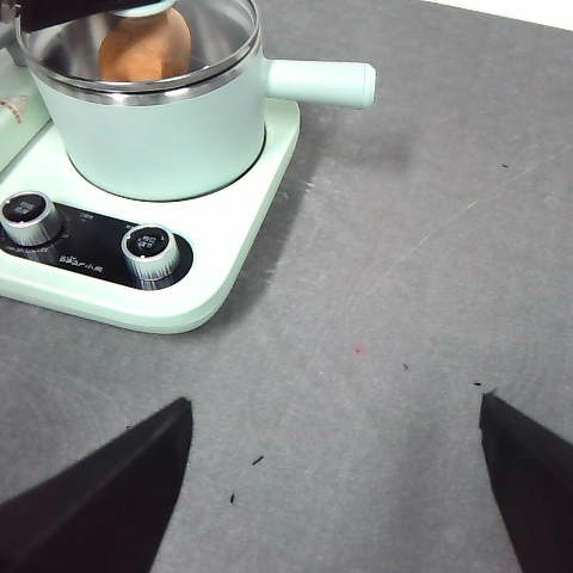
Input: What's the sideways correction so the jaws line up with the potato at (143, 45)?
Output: Left by 12.7 centimeters.
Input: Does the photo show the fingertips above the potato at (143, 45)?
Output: No.
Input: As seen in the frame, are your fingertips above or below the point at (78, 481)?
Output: Above.
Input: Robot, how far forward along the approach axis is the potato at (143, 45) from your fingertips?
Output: 29.1 centimeters.
